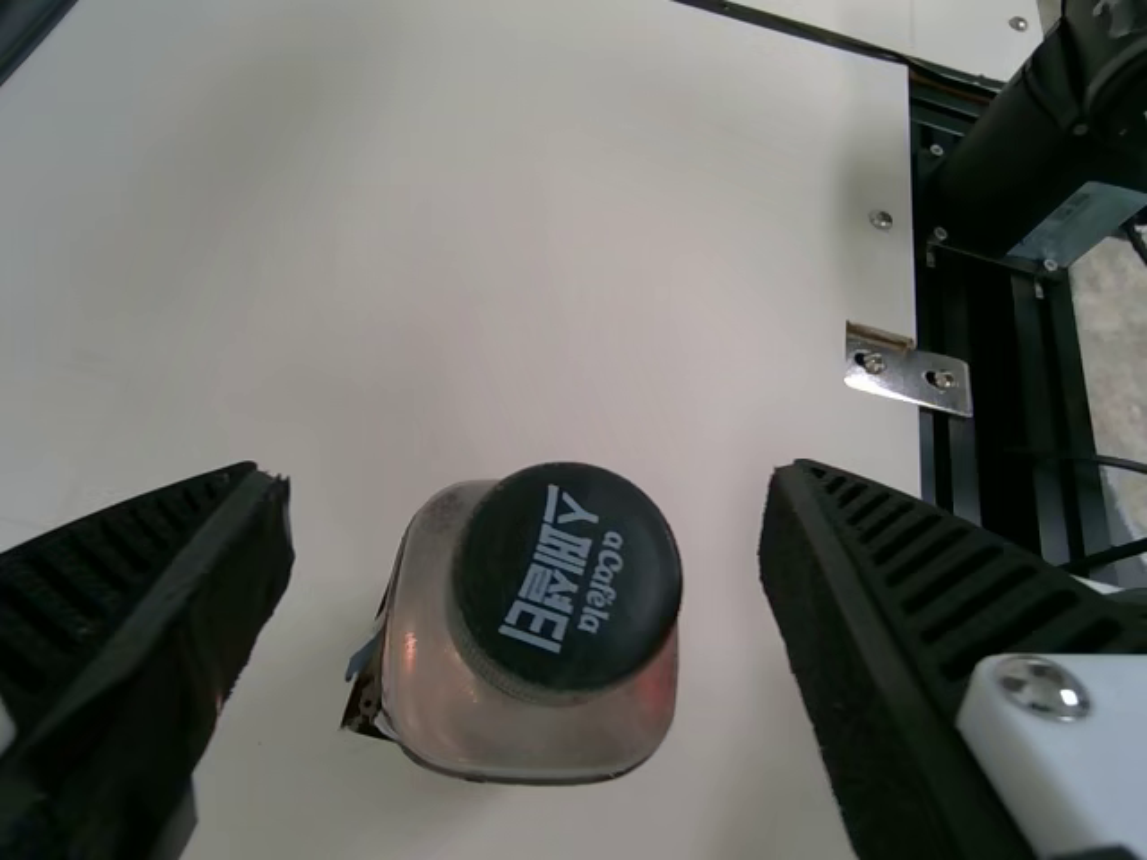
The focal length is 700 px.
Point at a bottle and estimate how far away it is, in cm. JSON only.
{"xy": [527, 636], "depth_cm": 10.5}
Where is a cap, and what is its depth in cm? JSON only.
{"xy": [567, 565], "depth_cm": 11.0}
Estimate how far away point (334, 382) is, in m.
0.296
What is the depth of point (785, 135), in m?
0.414
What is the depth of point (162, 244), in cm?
30.9
